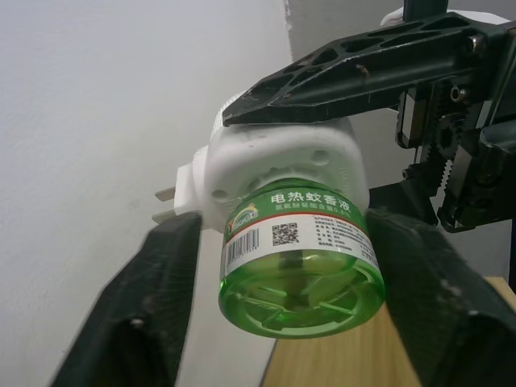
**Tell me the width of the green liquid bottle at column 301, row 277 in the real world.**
3.7 cm

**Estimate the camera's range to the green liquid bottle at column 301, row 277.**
7.3 cm

